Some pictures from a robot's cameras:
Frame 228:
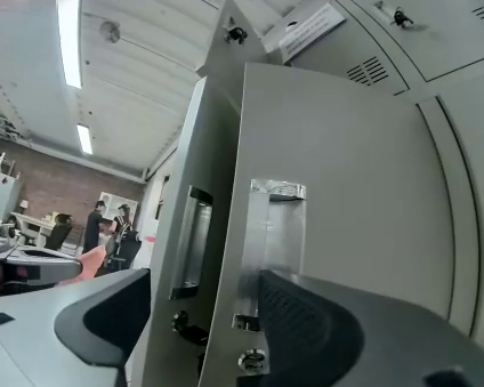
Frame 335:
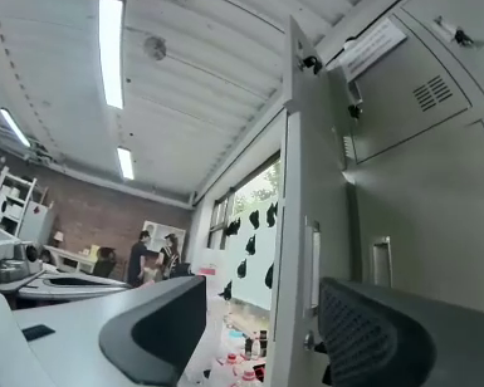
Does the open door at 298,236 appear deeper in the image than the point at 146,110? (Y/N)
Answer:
N
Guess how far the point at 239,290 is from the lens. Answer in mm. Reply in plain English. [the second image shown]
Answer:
From where the picture was taken, the point at 239,290 is about 2342 millimeters away.
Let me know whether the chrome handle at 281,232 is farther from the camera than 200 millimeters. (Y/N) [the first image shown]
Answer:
N
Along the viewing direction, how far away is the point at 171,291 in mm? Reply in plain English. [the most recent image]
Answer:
The photo places the point at 171,291 at a depth of 77 millimeters.
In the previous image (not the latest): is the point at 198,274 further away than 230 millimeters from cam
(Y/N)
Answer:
N
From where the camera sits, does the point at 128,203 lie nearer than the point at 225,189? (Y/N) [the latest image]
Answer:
N
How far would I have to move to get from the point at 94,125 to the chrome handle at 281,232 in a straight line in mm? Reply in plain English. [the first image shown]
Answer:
From the point at 94,125 to the chrome handle at 281,232 it is 3810 millimeters.
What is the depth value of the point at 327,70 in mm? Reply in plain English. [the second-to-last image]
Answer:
The photo places the point at 327,70 at a depth of 324 millimeters.
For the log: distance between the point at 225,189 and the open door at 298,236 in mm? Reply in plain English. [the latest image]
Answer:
The Euclidean distance from the point at 225,189 to the open door at 298,236 measures 3568 millimeters.
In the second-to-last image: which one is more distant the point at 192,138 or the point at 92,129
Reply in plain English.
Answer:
Of the point at 192,138 and the point at 92,129, the one sitting further away is the point at 92,129.
